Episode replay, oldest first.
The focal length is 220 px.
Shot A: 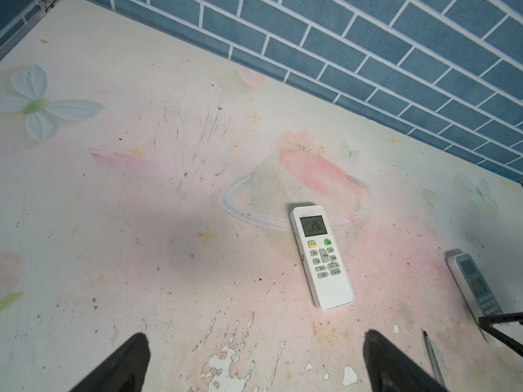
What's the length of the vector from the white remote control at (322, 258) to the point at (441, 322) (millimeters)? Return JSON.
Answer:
{"estimate_mm": 226}
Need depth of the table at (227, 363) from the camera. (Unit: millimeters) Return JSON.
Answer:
{"estimate_mm": 215}
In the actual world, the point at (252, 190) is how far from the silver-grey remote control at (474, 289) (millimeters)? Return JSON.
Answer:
{"estimate_mm": 402}
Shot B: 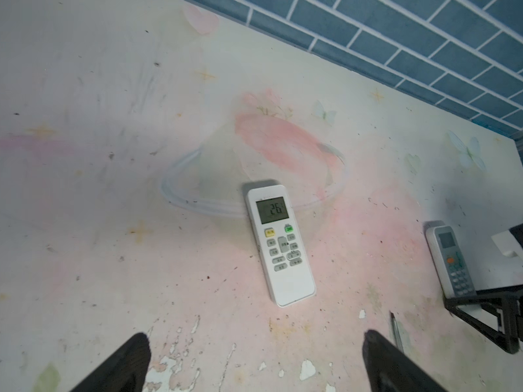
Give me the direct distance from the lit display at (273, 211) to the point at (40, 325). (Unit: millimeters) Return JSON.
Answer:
{"estimate_mm": 240}
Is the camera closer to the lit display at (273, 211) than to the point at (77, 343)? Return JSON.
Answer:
{"estimate": false}
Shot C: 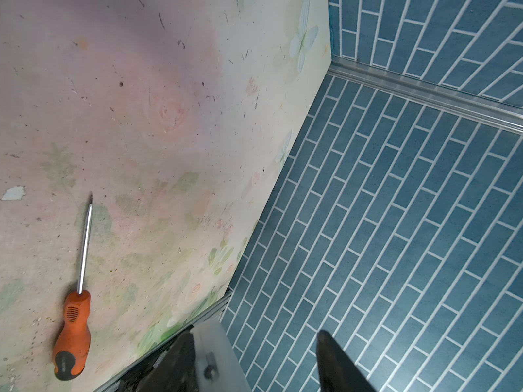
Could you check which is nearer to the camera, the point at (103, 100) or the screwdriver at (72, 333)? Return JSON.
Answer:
{"estimate": "point at (103, 100)"}
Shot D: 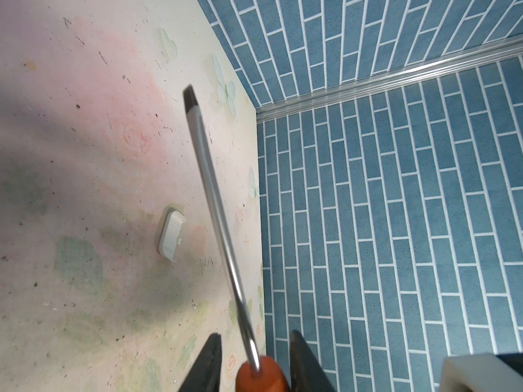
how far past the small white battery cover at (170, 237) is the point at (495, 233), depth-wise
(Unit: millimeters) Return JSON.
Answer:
{"estimate_mm": 252}
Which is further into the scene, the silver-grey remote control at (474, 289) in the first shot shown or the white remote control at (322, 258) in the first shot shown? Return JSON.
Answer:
{"estimate": "silver-grey remote control"}
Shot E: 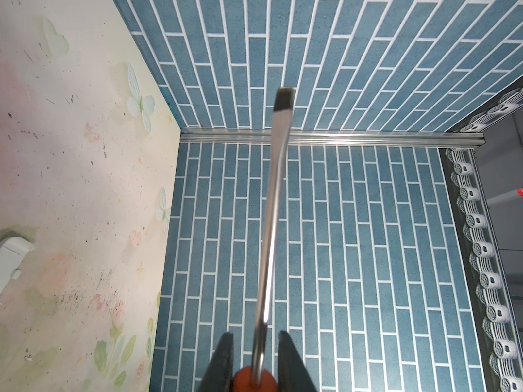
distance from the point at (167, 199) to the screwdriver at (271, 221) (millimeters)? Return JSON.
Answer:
{"estimate_mm": 568}
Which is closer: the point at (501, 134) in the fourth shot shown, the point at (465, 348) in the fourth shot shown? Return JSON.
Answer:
{"estimate": "point at (465, 348) in the fourth shot shown"}
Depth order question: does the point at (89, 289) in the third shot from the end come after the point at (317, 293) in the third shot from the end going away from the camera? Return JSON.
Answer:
{"estimate": false}
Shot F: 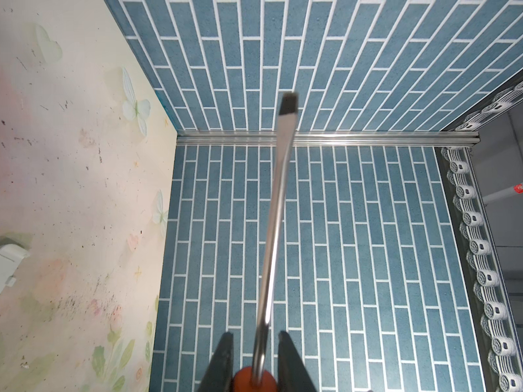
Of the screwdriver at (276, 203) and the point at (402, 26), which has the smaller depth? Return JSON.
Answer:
{"estimate": "screwdriver at (276, 203)"}
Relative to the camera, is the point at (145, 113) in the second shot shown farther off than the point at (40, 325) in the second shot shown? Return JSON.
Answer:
{"estimate": true}
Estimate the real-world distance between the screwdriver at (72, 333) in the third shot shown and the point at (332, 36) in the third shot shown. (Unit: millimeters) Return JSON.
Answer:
{"estimate_mm": 722}
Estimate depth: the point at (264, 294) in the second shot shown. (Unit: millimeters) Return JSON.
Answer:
{"estimate_mm": 249}
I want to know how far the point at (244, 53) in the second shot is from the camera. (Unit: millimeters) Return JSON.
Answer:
{"estimate_mm": 359}
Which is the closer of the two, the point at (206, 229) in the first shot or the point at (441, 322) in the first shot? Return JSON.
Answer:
{"estimate": "point at (206, 229) in the first shot"}
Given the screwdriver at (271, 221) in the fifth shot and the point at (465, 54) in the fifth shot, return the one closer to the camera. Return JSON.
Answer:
{"estimate": "screwdriver at (271, 221) in the fifth shot"}
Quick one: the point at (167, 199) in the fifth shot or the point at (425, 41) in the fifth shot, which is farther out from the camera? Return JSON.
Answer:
{"estimate": "point at (167, 199) in the fifth shot"}
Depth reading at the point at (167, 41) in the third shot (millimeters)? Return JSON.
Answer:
{"estimate_mm": 203}
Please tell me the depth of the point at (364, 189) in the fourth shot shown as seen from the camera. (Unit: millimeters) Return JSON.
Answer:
{"estimate_mm": 625}
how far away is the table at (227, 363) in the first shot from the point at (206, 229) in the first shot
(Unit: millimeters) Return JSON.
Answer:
{"estimate_mm": 139}
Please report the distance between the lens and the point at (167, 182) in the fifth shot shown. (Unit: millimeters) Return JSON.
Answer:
{"estimate_mm": 571}
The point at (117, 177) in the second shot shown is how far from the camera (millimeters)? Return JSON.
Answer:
{"estimate_mm": 234}
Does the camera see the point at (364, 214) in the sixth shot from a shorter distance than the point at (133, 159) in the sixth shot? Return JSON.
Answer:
{"estimate": false}
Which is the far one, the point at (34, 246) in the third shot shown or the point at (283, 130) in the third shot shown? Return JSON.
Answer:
{"estimate": "point at (283, 130) in the third shot shown"}
